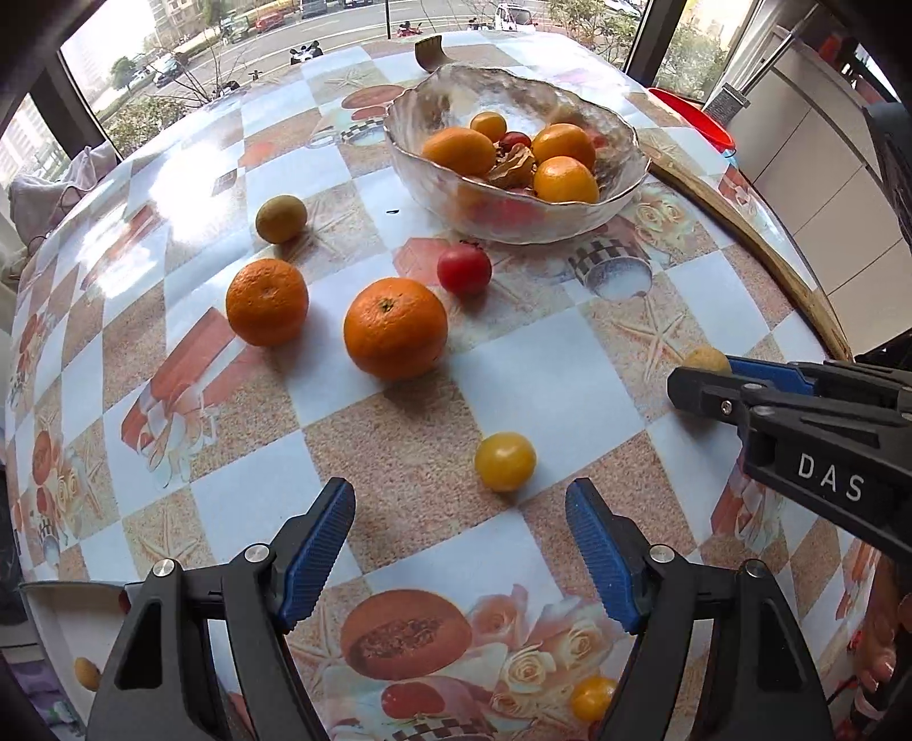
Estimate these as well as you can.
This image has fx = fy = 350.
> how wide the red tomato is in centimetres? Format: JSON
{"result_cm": 2.3}
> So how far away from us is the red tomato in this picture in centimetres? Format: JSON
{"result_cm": 13.7}
